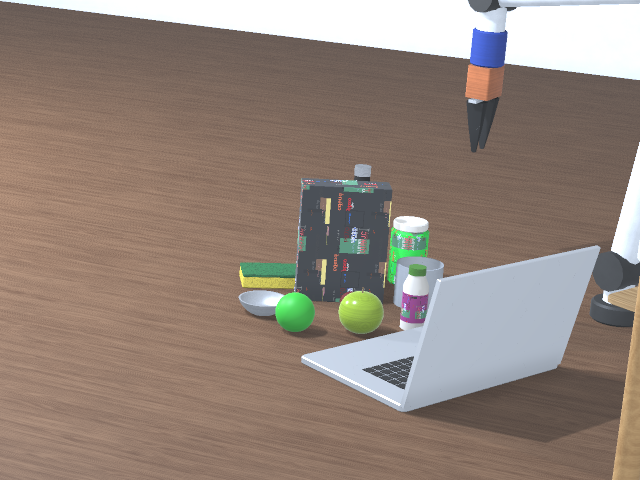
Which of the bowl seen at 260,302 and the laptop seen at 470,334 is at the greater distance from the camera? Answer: the bowl
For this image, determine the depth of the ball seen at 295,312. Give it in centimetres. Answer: 242 centimeters
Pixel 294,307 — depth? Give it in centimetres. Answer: 242 centimeters
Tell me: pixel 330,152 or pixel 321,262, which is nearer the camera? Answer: pixel 321,262
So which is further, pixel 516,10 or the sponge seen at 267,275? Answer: pixel 516,10
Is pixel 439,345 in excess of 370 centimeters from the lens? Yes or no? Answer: no
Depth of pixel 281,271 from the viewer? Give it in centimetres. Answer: 268 centimeters
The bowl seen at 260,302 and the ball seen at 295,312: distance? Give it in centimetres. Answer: 16 centimeters
